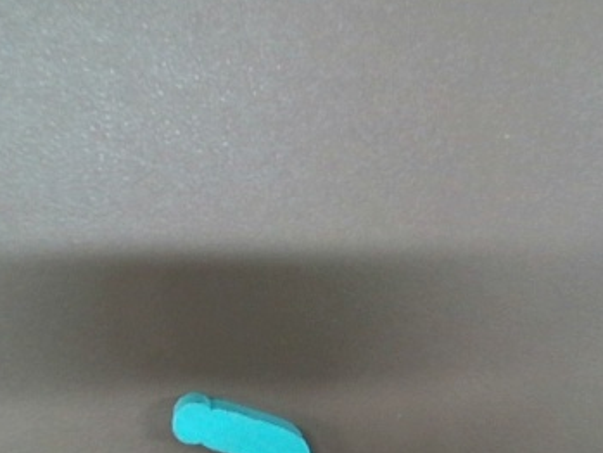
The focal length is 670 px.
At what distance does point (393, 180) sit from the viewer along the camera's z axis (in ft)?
0.513

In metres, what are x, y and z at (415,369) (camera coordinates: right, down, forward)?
(0.027, 0.034, 0.159)

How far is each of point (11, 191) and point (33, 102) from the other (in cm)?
1.9

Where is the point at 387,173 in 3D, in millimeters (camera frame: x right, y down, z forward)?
(20, -12, 156)

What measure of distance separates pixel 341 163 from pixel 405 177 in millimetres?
16

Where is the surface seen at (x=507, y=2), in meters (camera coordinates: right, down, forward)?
(0.049, -0.053, 0.159)

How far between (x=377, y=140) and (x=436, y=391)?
0.203ft

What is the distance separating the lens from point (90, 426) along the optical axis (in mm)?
148

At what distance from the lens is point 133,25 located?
0.147 metres

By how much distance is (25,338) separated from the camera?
14.5 cm

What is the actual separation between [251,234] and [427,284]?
44 millimetres

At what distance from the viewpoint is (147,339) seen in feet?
0.489

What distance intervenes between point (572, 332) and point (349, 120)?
0.253 feet

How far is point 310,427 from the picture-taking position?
15.5cm

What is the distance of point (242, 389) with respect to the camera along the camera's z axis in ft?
0.501

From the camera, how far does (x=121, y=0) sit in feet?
0.479

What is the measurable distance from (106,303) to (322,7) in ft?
0.267

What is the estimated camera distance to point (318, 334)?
15.5 centimetres
